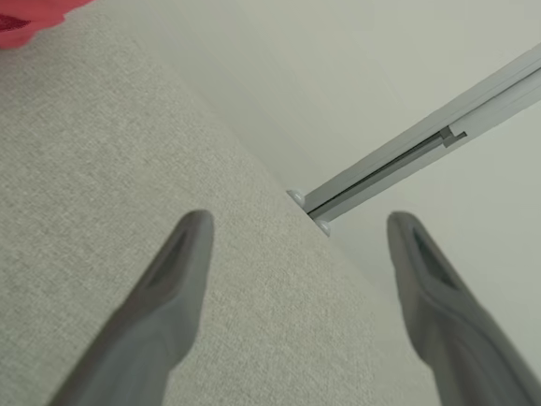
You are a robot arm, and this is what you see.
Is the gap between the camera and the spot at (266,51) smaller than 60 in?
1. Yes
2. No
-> 1.
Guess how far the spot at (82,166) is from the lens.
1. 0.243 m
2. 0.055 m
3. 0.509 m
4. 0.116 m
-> 1.
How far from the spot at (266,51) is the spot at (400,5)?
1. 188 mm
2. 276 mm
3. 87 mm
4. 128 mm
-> 1.
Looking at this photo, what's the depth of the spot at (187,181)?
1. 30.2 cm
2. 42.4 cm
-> 1.
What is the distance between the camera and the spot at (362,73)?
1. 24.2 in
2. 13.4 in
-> 1.
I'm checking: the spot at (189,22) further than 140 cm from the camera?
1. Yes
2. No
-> 2.
